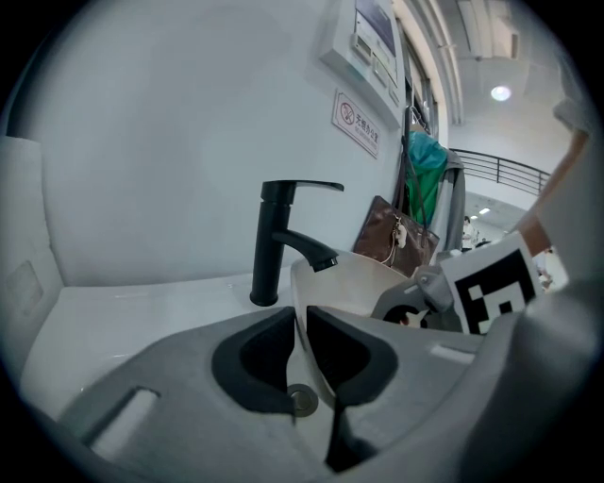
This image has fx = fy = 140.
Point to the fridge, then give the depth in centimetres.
I can't find the fridge in this picture.
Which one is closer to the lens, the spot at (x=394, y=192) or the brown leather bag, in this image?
the brown leather bag
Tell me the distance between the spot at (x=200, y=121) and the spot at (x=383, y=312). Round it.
approx. 37cm
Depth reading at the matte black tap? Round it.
approx. 17cm
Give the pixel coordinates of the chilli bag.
No chilli bag in view, so I can't say.
